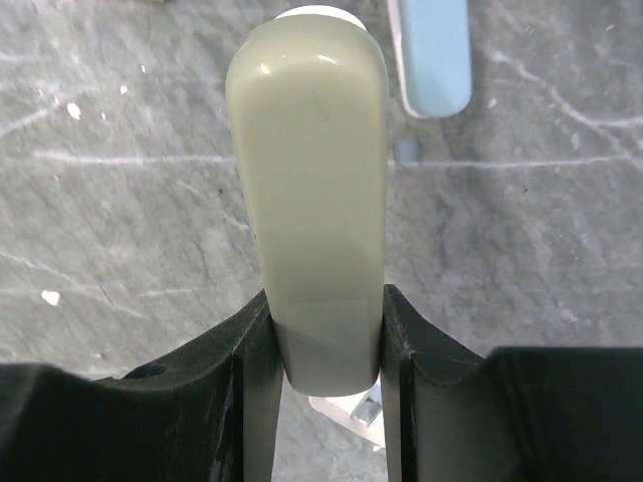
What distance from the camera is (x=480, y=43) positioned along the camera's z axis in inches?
9.01

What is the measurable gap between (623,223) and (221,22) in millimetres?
256

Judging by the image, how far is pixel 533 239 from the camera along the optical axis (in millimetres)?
251

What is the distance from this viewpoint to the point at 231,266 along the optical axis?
257 millimetres

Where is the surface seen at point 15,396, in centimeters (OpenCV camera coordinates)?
(-2.3, 1.2, 3.5)

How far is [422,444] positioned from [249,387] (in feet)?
0.131

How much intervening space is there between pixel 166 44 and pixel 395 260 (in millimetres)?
170

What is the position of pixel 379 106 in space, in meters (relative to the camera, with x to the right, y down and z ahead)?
(0.011, -0.024, 0.078)

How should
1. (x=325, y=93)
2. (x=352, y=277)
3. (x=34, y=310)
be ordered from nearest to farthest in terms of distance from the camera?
(x=325, y=93)
(x=352, y=277)
(x=34, y=310)

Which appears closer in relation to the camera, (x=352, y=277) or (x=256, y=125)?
(x=256, y=125)

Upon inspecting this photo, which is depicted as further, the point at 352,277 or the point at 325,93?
the point at 352,277

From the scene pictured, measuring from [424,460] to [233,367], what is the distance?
3.7 cm

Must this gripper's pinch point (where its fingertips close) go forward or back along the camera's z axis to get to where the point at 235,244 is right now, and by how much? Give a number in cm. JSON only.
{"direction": "forward", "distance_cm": 10.5}

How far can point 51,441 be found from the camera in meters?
0.039

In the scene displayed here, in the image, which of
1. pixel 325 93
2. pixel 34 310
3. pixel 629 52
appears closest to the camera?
pixel 325 93

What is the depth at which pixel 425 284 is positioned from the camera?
25.8 cm

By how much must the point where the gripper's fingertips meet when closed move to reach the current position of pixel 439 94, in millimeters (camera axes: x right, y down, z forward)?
(50, -86, 50)

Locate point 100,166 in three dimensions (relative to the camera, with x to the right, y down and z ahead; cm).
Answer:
(-12.0, -4.1, 24.6)

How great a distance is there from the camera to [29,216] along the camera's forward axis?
252 mm

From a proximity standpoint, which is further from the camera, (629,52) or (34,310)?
(34,310)

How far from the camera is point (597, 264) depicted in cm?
25.4

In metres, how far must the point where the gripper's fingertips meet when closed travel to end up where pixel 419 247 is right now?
0.117

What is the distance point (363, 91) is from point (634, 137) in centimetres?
24.0

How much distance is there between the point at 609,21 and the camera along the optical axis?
225mm

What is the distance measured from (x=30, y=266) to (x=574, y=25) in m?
0.332

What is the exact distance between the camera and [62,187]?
0.815ft

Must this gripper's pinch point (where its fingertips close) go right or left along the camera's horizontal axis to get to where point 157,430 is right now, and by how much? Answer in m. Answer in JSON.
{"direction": "left", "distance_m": 0.024}
